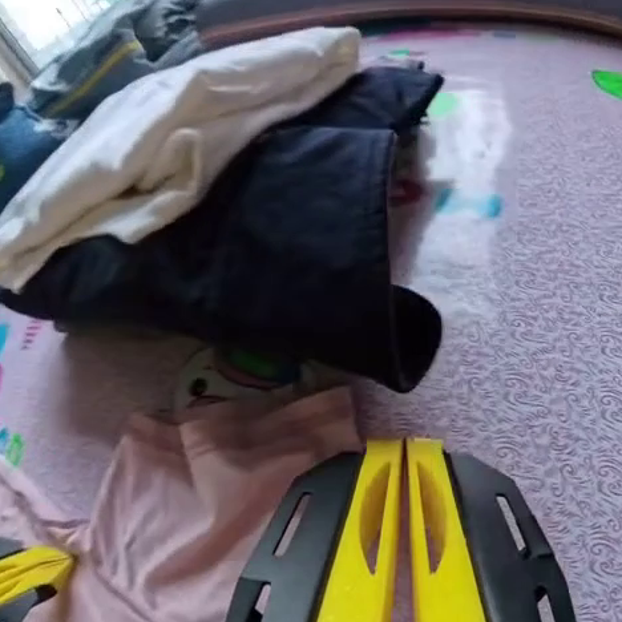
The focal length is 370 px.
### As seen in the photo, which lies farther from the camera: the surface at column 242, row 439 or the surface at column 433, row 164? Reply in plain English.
The surface at column 433, row 164 is further away.

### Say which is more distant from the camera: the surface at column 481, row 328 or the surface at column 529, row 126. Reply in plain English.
The surface at column 529, row 126, I'd say.

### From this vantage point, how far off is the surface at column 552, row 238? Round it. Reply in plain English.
Somewhere near 0.24m.

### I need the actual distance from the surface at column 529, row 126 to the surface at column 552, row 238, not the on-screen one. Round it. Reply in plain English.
approx 0.18m

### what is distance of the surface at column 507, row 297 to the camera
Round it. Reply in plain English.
Depth: 0.22m.

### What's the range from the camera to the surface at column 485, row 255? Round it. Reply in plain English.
Depth: 0.25m.

